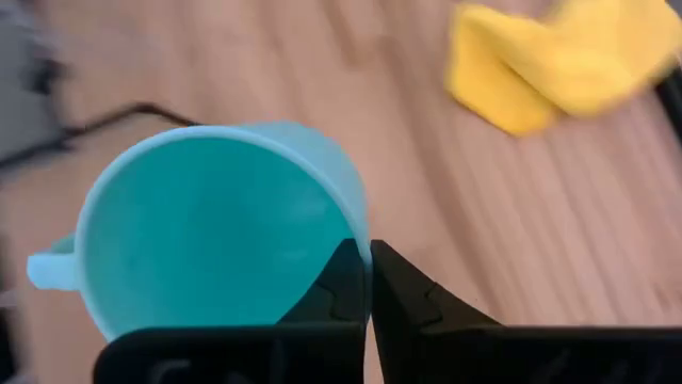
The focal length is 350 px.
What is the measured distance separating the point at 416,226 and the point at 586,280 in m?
0.20

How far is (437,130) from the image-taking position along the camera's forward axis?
42.5cm

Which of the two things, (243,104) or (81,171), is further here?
(243,104)

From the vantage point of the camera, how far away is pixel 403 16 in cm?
44.2

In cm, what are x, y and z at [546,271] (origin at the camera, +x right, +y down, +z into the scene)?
(23.8, 8.8, 39.6)

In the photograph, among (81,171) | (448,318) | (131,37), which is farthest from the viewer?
(131,37)

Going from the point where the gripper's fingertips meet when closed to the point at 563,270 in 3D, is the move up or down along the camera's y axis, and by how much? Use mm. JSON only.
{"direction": "down", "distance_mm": 68}

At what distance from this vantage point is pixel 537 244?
0.40 meters

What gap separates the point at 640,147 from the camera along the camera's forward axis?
39.2 cm

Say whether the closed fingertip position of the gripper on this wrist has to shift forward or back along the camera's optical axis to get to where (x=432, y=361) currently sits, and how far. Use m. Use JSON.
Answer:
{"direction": "back", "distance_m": 0.053}

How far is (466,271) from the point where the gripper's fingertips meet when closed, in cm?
33.7

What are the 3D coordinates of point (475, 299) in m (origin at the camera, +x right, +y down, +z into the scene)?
(0.159, 0.122, 0.403)

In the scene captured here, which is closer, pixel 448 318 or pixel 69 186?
pixel 448 318

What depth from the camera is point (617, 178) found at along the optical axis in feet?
1.29

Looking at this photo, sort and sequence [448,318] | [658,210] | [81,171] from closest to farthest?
[448,318] < [81,171] < [658,210]

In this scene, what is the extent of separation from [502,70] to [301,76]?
0.809ft

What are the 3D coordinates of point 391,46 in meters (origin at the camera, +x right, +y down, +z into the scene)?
(0.067, -0.190, 0.441)

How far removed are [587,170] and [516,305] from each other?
17.8 cm

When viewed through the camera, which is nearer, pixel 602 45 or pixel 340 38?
pixel 602 45

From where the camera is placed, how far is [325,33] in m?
0.45

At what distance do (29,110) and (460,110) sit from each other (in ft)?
2.01

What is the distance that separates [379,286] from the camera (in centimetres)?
8.6

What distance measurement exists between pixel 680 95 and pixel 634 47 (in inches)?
3.34

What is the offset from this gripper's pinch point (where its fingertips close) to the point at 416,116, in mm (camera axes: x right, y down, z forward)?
(85, -115, 320)

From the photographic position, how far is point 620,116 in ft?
1.30

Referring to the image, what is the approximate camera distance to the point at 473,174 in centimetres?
41.5

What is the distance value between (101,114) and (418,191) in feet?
1.49
